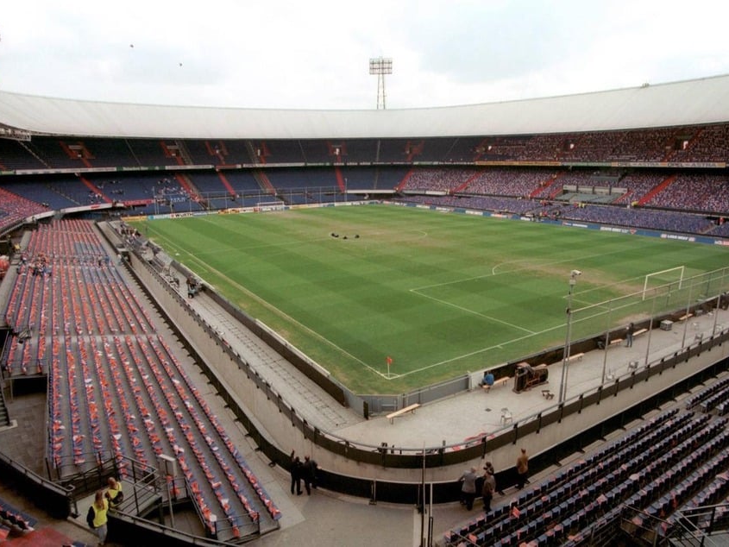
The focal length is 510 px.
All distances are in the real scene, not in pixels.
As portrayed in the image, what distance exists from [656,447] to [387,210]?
206 feet

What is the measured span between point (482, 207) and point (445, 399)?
5837 cm

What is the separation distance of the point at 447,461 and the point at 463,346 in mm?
10239

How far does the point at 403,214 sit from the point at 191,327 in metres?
48.9

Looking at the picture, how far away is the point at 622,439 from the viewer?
45.4 ft

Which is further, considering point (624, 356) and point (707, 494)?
point (624, 356)

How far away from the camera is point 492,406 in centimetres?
1723

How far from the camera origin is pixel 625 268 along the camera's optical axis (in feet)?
121

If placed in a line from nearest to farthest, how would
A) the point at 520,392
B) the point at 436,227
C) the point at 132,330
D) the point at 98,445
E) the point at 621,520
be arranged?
the point at 621,520
the point at 98,445
the point at 520,392
the point at 132,330
the point at 436,227

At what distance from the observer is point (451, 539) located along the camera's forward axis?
33.6 ft

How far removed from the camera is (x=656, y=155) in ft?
204

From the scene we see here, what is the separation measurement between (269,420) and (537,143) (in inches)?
2871

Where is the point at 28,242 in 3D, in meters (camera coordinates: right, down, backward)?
(-26.58, -2.49, -41.02)

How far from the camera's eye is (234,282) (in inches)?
1367

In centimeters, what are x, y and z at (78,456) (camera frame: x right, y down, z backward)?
(-671, 431, -1215)

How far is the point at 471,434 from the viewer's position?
50.9ft

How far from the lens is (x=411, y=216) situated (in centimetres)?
6703

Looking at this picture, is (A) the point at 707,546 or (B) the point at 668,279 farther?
(B) the point at 668,279

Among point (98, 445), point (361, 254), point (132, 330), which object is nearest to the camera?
point (98, 445)

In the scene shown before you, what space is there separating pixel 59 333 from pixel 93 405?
7.91 meters

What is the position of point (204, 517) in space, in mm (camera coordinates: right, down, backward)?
(-3273, 5003, -10565)

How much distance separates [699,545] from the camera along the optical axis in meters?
8.88

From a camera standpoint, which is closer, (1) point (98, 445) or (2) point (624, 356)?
(1) point (98, 445)
